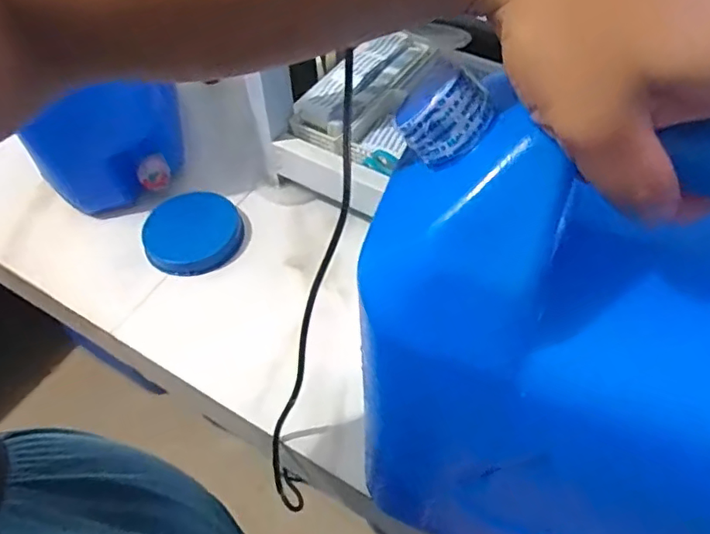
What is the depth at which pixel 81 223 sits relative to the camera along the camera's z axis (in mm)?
747

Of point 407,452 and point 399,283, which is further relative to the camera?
point 407,452

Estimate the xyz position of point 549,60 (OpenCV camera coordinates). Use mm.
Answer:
(64, -68, 186)

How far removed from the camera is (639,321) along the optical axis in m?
0.244

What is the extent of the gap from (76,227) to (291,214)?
0.286m

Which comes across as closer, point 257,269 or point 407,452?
point 407,452

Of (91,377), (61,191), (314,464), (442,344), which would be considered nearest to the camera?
(442,344)

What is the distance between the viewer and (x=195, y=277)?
68.6cm

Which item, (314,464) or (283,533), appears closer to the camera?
(314,464)

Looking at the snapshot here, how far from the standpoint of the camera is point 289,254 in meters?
0.698

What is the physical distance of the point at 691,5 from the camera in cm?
16.5

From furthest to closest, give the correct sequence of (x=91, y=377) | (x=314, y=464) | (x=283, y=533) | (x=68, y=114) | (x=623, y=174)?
(x=91, y=377) > (x=283, y=533) > (x=68, y=114) > (x=314, y=464) > (x=623, y=174)

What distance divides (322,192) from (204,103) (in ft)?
1.112

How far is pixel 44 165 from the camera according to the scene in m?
0.684

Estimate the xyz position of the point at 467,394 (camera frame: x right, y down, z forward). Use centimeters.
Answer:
(5.1, 5.9, 25.9)

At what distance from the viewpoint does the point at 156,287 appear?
67.9 centimetres

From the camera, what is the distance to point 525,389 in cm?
24.3

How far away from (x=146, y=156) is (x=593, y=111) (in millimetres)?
626

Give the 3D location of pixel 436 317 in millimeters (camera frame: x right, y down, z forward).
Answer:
(34, 21, 233)

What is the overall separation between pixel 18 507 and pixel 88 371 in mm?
1297

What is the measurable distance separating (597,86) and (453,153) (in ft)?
0.224

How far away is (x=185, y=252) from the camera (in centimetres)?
68.5

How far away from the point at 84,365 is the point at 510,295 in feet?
4.937
